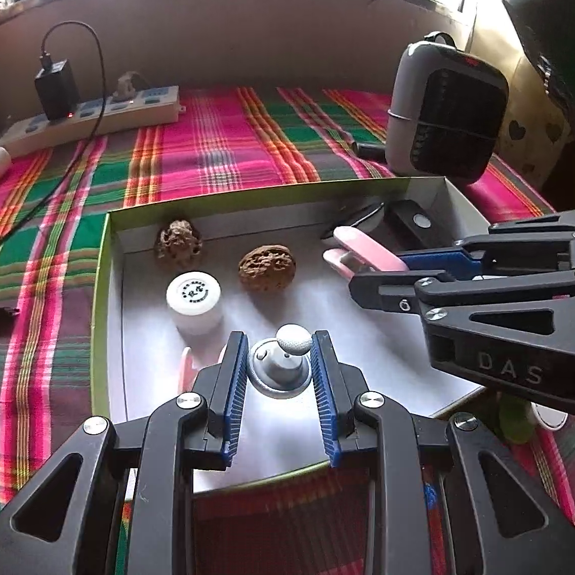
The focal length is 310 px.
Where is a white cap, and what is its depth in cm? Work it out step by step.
Location: (192, 295)
Endpoints: (192, 272), (195, 334)
Size in the image = sqrt((195 - 192)^2 + (334 - 272)^2) = 62 px
Real size ≈ 3.1 cm
Distance = focal length * real size / size in the image = 310 * 3.1 / 62 = 15.5 cm
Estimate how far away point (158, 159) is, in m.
0.25
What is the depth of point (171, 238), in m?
0.16
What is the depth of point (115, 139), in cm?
28.8
